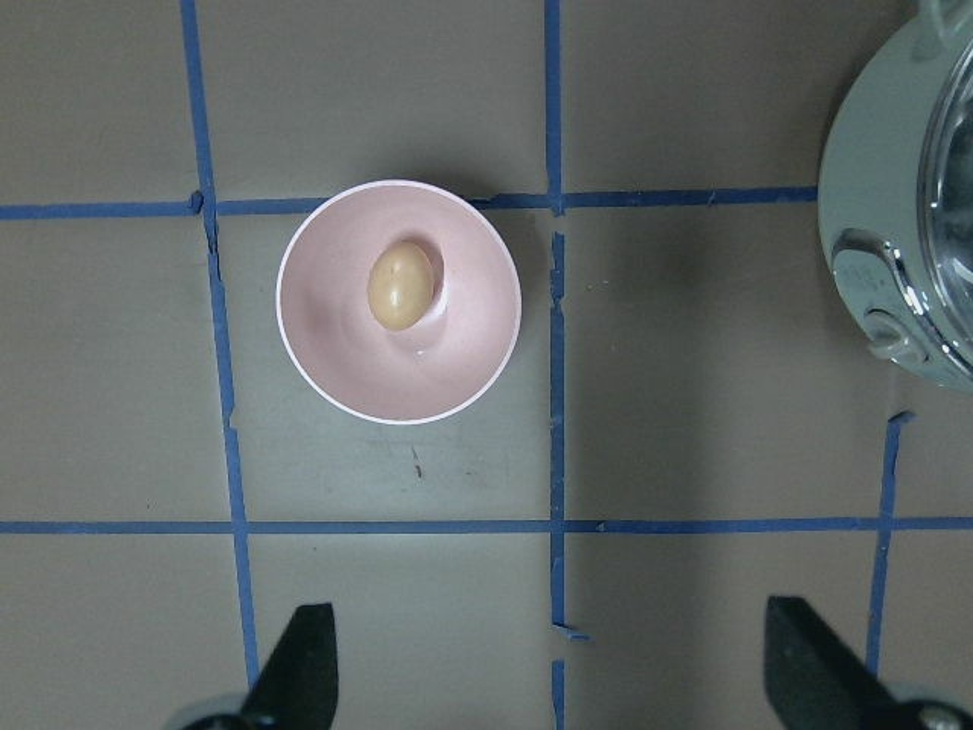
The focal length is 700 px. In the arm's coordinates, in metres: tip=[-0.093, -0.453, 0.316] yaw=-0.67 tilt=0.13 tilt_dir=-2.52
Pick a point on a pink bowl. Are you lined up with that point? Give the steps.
Pink bowl: at (420, 373)
Where the gripper would land: (526, 347)
Gap right in the picture: about -0.068 m
Gap up in the picture: about -0.013 m
Picture right, in the arm's axes = (cos(yaw), sin(yaw)) = (cos(-0.67), sin(-0.67)) = (0.784, -0.621)
Picture up, in the arm's axes = (-sin(yaw), cos(yaw)) = (0.621, 0.784)
Move = gap right * picture right + gap up * picture up = -0.068 * (0.784, -0.621) + (-0.013) * (0.621, 0.784) = (-0.061, 0.032) m
New position = tip + move = (-0.093, -0.453) + (-0.061, 0.032) = (-0.154, -0.421) m
Distance to move = sqrt((-0.061)^2 + 0.032^2) = 0.069 m
Lined up (within 0.02 m)? 0.069 >= 0.02, so no
